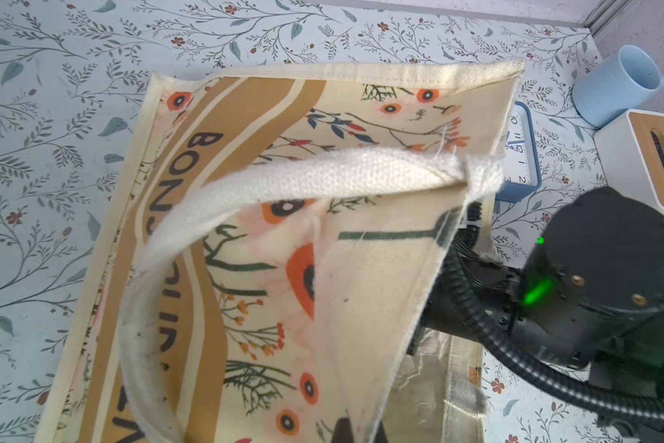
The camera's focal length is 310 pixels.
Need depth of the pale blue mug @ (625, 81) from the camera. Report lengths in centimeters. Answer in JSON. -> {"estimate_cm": 50.4}
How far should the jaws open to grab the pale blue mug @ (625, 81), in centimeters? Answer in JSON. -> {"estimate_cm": 9.0}
